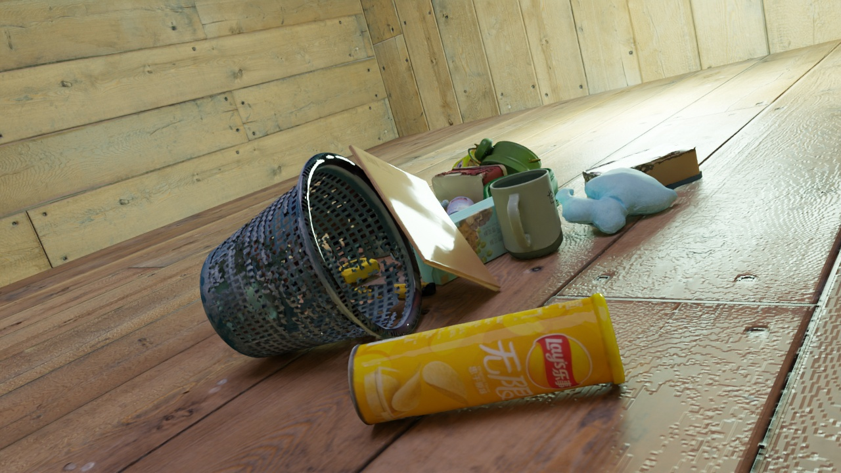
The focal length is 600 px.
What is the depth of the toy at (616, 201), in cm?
86.0
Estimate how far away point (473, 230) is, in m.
0.84
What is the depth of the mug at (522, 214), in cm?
81.4
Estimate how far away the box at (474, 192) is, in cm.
116.0
